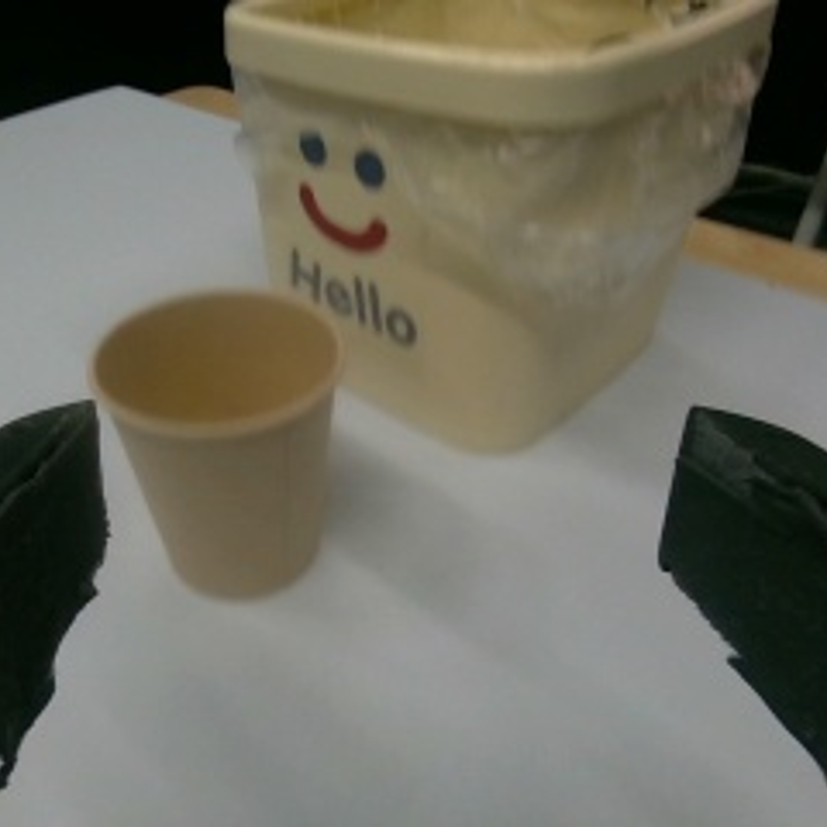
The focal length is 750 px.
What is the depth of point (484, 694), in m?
0.22
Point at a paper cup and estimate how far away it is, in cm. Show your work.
Position in the image: (215, 366)
Edge pixels: (186, 299), (305, 563)
Apparent span = sqrt((305 - 186)^2 + (563 - 299)^2) = 290 px
Real span ≈ 9.5 cm
Distance from the camera = focal length * real span / apparent span = 750 * 9.5 / 290 = 24.6 cm
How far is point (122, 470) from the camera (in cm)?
30.1
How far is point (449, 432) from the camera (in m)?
0.30
